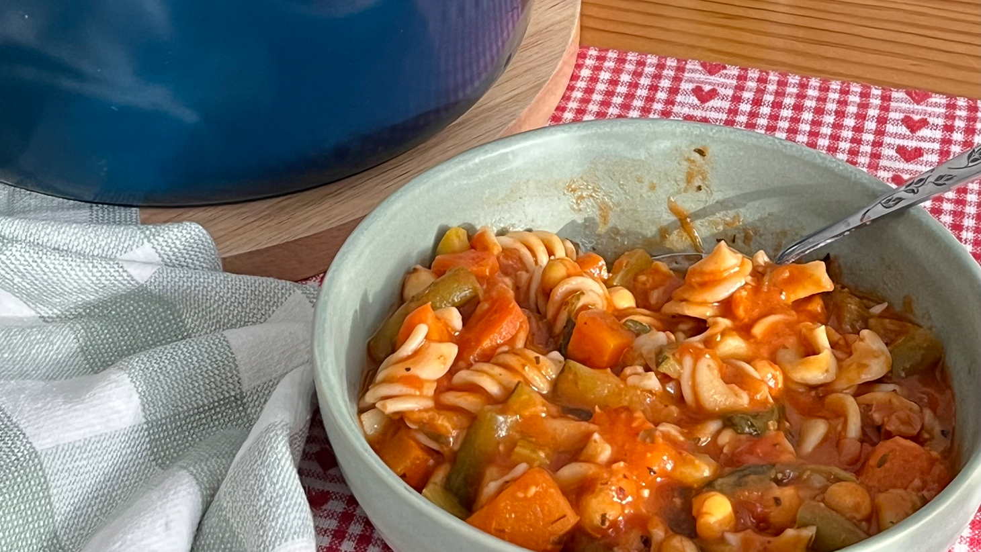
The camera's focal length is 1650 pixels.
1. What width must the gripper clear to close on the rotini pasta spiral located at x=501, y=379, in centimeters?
I'd say 1.0 cm.
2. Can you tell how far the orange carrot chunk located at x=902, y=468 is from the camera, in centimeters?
The camera is 38.1 cm from the orange carrot chunk located at x=902, y=468.
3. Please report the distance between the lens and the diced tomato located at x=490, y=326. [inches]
About 16.3 in from the camera.
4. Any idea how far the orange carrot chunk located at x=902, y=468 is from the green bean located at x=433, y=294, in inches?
That's roughly 4.9 in.
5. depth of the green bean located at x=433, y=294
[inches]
The depth is 16.5 in.
